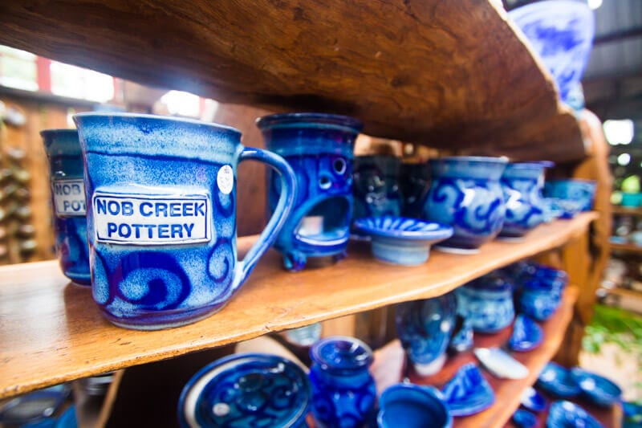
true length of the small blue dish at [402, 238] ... 97 millimeters.
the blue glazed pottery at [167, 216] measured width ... 122 millimeters.
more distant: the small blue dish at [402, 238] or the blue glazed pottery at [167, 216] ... The small blue dish.
